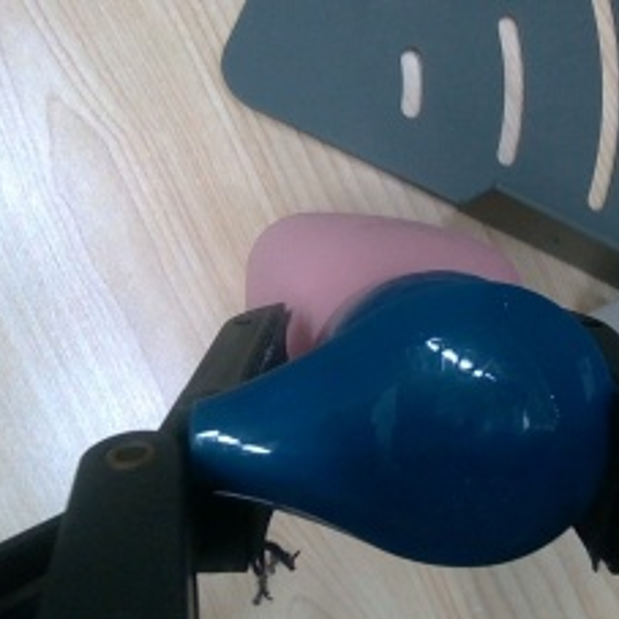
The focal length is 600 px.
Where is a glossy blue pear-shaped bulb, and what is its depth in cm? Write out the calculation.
Pixel: (421, 437)
Endpoints: (293, 363), (602, 471)
Size in the image = sqrt((602 - 293)**2 + (471 - 363)**2) = 327 px
Actual size ~ 4.4 cm
Distance = focal length * actual size / size in the image = 600 * 4.4 / 327 = 8.1 cm
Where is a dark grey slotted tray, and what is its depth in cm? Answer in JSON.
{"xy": [314, 53], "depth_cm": 21.7}
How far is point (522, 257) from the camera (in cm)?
23.1
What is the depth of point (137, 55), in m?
0.21
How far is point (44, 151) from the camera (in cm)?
20.9
